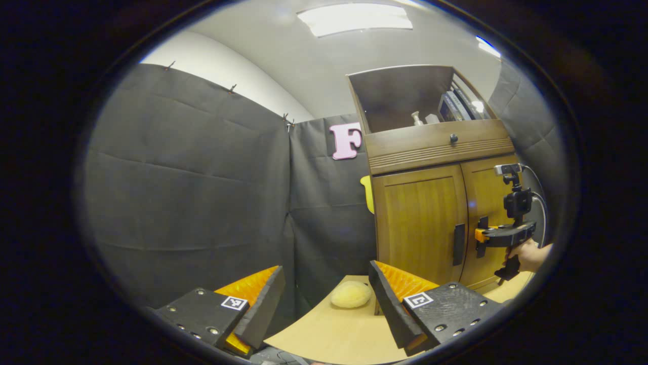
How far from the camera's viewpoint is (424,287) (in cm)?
6.8

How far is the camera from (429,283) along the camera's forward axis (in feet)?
0.235

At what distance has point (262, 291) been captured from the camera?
0.080 m

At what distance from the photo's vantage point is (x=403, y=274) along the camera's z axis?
9.4 centimetres

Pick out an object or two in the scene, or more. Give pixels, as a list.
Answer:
- light wooden tabletop [344,329]
- wooden shoe cabinet [431,203]
- knob [453,138]

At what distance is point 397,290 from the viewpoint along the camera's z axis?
7.5cm

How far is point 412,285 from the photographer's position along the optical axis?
0.248 feet
